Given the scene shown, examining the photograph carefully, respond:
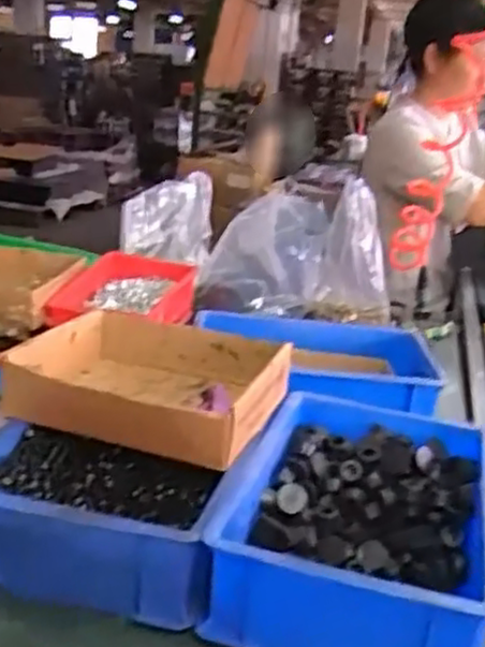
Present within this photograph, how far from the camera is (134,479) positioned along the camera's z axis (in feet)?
2.156

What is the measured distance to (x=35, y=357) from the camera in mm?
706

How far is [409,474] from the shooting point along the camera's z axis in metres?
0.683

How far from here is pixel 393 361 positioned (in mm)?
987

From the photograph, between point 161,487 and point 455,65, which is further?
point 455,65

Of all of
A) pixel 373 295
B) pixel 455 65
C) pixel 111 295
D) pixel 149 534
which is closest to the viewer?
pixel 149 534

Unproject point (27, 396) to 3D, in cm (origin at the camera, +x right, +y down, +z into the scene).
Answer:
(-18.2, 6.2, 66.5)

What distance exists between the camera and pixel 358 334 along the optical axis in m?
1.023

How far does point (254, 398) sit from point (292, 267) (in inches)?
21.37

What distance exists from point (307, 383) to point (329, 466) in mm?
149

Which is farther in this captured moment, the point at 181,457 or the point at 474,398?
the point at 474,398

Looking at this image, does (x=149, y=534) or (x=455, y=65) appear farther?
(x=455, y=65)

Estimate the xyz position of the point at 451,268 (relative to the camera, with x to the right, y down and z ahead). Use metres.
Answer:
(0.486, -0.127, 1.813)

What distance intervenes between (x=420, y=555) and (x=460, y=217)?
1105mm

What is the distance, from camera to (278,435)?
704 millimetres

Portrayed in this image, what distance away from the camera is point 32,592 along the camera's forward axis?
1.892 feet

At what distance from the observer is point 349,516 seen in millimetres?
653

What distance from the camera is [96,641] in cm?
54.1

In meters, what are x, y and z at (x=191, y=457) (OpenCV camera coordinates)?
(-0.041, 0.107, 0.623)

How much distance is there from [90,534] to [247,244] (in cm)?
67.7

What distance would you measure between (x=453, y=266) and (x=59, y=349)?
126.3 cm

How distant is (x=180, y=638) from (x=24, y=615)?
0.374ft

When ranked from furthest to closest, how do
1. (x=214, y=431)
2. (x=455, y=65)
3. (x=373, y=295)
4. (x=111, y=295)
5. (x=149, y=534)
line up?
(x=455, y=65), (x=373, y=295), (x=111, y=295), (x=214, y=431), (x=149, y=534)
